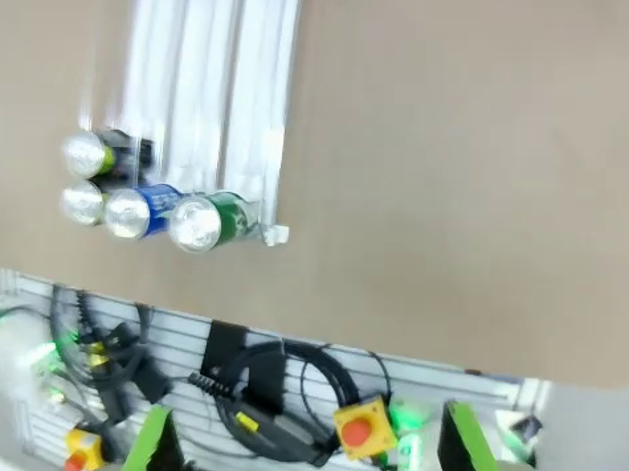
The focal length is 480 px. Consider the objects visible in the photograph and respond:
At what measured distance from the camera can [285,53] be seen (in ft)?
1.681

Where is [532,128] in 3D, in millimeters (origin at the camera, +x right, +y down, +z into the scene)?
(232, -117, 473)

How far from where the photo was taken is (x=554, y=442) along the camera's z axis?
1.397 meters

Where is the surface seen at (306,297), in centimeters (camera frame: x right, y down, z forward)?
(-0.9, 7.2, 55.9)

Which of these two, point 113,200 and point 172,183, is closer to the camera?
point 113,200

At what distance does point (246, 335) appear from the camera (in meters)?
0.743

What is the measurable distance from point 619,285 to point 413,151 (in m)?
0.282

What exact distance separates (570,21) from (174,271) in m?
0.559

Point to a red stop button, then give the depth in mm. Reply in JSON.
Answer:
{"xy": [363, 428], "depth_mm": 617}

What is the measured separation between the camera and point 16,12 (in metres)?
0.595

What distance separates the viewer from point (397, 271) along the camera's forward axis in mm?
530

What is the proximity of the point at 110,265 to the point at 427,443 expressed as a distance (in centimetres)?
51.3

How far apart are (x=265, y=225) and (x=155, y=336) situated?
15.08 inches

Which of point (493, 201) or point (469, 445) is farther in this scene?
point (493, 201)

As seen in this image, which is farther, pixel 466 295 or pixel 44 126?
pixel 44 126

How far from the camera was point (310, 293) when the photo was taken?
0.557 metres

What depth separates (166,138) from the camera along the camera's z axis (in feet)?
1.836

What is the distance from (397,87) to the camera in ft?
1.635
